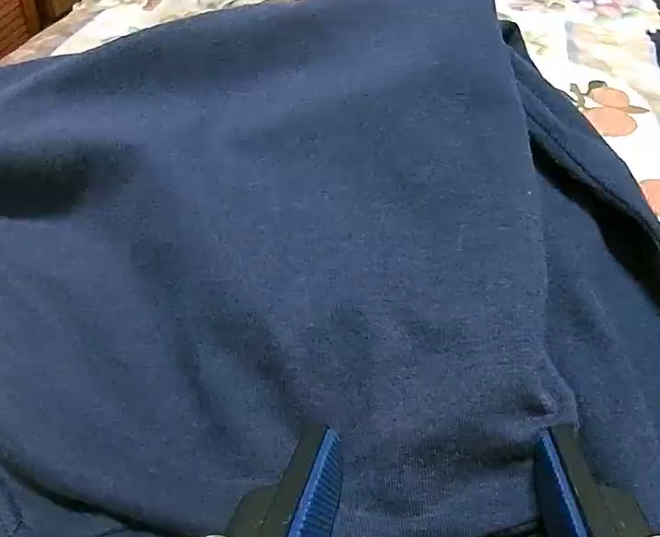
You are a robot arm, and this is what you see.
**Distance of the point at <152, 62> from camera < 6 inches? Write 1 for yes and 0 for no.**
0

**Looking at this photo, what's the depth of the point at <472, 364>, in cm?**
13.1 centimeters

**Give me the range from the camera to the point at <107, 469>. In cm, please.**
14.1 centimeters

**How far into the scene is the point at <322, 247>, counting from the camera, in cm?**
16.7 centimeters

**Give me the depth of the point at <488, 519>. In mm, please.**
114 millimeters

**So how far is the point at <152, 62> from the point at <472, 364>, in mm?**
185 millimeters

